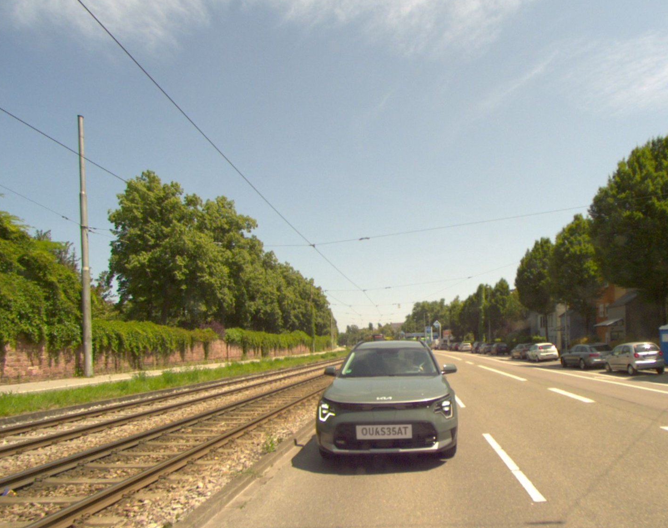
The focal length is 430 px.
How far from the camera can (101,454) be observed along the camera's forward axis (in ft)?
24.1

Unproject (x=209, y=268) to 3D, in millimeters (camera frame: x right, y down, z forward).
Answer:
(-9559, 658, 37167)

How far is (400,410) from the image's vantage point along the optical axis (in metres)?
4.66

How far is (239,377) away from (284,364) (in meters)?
8.92

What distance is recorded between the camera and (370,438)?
4500 mm

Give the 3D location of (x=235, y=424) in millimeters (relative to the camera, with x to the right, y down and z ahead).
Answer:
(-2159, 3621, 9612)

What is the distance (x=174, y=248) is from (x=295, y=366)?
1447 cm

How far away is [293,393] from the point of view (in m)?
15.3

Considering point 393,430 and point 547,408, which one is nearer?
point 393,430

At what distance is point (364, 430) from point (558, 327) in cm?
4205

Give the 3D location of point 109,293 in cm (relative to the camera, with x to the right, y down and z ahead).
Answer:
(-1720, 280, 3752)

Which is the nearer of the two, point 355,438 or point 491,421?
point 355,438

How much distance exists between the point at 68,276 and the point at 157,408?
10795mm

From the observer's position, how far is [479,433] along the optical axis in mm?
6824

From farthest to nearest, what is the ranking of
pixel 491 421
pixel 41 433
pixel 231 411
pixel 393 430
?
pixel 231 411 > pixel 41 433 > pixel 491 421 > pixel 393 430

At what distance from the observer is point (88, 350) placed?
2070cm

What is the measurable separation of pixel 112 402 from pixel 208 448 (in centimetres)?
677

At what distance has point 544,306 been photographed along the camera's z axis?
4256 cm

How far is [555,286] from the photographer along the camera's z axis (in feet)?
113

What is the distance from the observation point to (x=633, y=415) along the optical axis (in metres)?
7.54

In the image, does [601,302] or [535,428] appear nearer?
[535,428]

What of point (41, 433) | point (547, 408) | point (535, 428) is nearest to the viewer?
point (535, 428)

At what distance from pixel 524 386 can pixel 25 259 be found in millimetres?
19580
